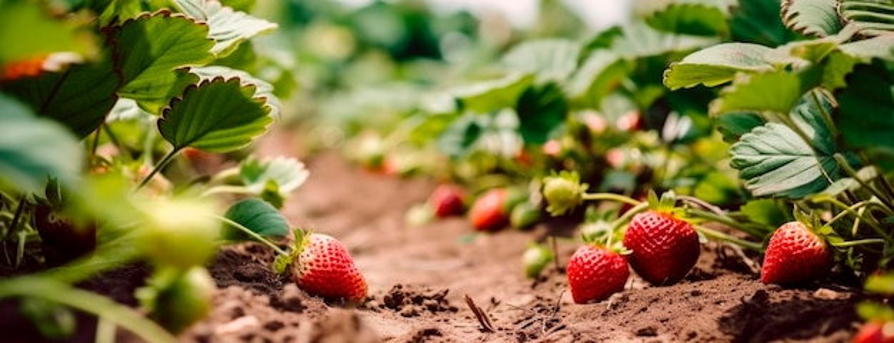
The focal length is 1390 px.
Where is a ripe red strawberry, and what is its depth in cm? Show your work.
Location: (794, 256)
Opposite edges: (761, 266), (826, 246)
Span in the image = sqrt((826 - 761)**2 + (266 - 246)**2) = 68 px
Actual span ~ 3.2 cm
Depth = focal length * actual span / span in the image = 1390 * 3.2 / 68 = 65.4 cm
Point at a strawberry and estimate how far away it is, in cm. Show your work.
Location: (661, 246)
Opposite edges: (631, 219), (687, 272)
Span in the image = sqrt((687 - 631)**2 + (272 - 219)**2) = 77 px
Actual span ~ 3.9 cm
Depth = focal length * actual span / span in the image = 1390 * 3.9 / 77 = 70.4 cm
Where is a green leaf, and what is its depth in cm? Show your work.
Location: (789, 156)
Opposite edges: (734, 167), (854, 156)
Span in the image = sqrt((854 - 734)**2 + (167 - 156)**2) = 121 px
Actual span ~ 5.8 cm
Depth = focal length * actual span / span in the image = 1390 * 5.8 / 121 = 66.6 cm
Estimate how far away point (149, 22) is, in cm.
64.9
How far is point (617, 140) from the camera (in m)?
0.974
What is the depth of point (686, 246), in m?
0.712
